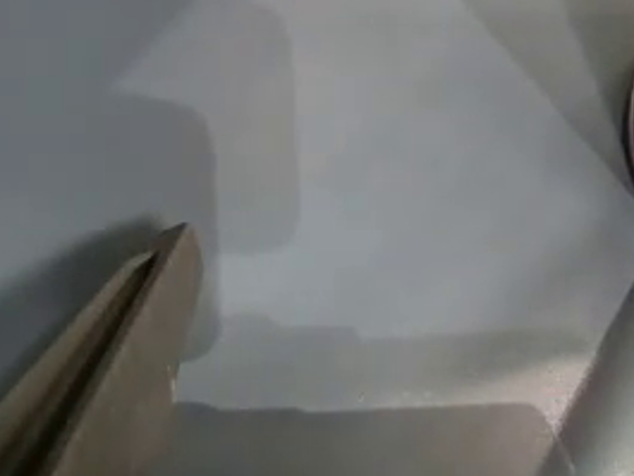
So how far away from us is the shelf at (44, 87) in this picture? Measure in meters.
0.139 m.
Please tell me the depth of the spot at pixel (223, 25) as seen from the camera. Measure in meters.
0.146 m.
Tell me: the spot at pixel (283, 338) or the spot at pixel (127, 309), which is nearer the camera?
The spot at pixel (127, 309).
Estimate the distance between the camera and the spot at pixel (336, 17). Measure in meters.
0.151 m.
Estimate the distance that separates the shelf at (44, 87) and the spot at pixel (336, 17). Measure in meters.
0.052 m.
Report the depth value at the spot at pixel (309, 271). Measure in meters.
0.138 m.
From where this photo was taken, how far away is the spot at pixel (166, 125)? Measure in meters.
0.140 m.
